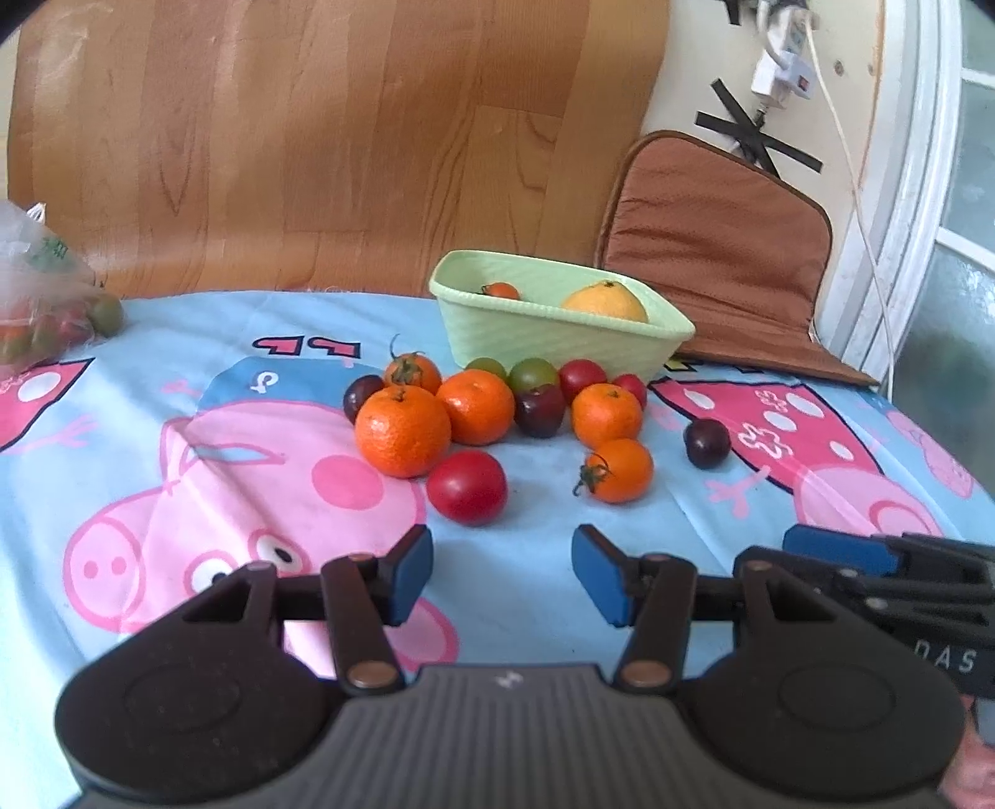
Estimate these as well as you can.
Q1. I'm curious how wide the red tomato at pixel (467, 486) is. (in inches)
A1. 1.2 inches

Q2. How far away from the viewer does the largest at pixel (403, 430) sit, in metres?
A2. 0.188 metres

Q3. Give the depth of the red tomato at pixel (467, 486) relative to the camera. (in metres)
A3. 0.173 metres

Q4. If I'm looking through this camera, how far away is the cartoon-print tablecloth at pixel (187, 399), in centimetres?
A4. 21.8 centimetres

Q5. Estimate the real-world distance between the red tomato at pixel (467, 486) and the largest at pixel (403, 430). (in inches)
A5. 1.5 inches

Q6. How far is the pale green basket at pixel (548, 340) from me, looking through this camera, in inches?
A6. 10.8 inches

